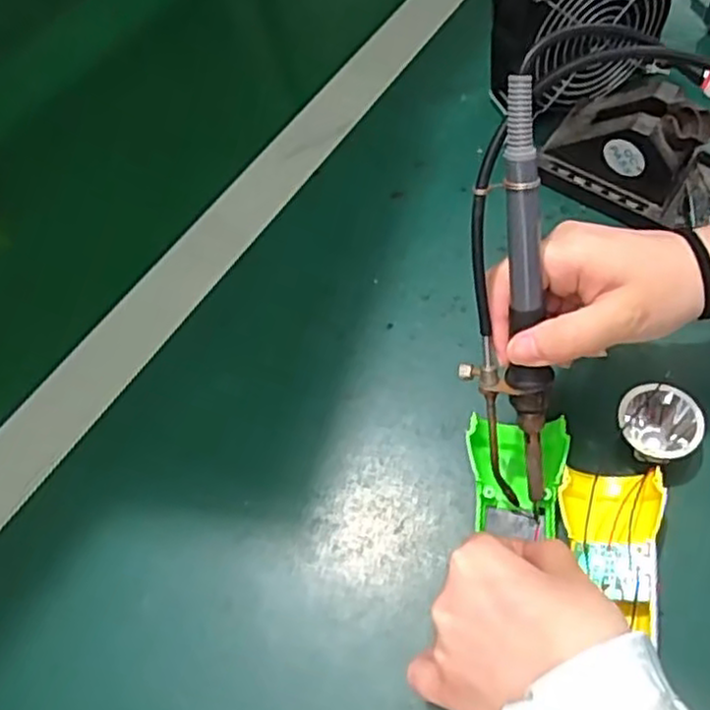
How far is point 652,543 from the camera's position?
1.089 ft

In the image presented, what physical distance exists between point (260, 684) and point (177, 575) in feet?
0.227

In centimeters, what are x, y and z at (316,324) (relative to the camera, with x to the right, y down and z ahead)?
(-1.9, -2.0, 45.2)

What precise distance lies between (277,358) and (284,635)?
149 mm

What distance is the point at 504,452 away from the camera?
1.292 ft

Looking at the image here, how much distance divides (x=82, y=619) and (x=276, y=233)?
23.1 cm

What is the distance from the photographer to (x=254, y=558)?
400mm

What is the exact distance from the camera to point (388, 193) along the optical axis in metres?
0.487

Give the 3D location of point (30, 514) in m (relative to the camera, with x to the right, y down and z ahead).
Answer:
(-0.158, 0.079, 0.426)

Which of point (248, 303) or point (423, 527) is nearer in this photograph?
point (423, 527)

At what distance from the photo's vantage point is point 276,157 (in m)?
0.499

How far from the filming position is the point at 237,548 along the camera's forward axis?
0.404 metres

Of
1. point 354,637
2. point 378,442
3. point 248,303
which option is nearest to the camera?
point 354,637

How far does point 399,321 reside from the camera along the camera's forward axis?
44.3 centimetres

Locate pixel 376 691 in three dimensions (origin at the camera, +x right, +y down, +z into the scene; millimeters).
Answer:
(14, 156, 361)

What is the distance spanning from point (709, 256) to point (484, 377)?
0.116m

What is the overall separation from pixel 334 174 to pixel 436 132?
3.09 inches

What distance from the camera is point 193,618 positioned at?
397 millimetres

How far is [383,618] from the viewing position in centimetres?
37.3

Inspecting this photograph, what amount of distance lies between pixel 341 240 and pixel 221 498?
16.9cm

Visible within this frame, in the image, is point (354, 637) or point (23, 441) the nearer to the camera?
point (354, 637)

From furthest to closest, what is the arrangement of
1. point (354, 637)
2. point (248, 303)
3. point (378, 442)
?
point (248, 303), point (378, 442), point (354, 637)

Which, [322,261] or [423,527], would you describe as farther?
[322,261]
